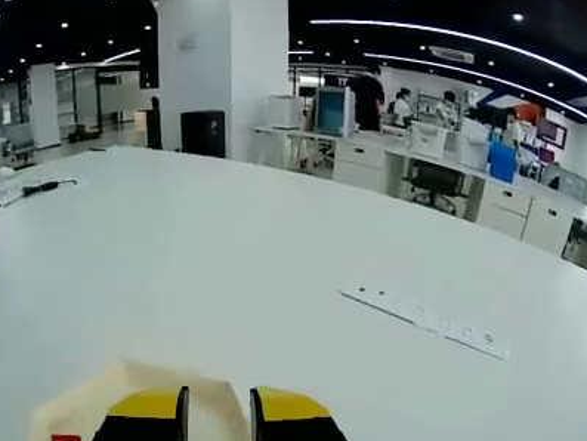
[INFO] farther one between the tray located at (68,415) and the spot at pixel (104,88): the spot at pixel (104,88)
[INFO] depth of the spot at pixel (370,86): 4.24 metres
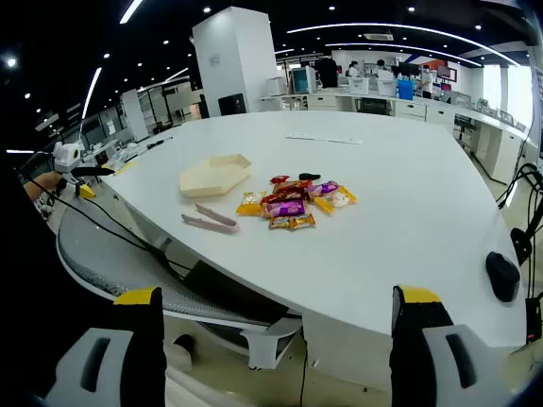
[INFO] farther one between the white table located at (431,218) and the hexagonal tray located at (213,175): the hexagonal tray
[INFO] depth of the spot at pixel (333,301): 0.21 metres
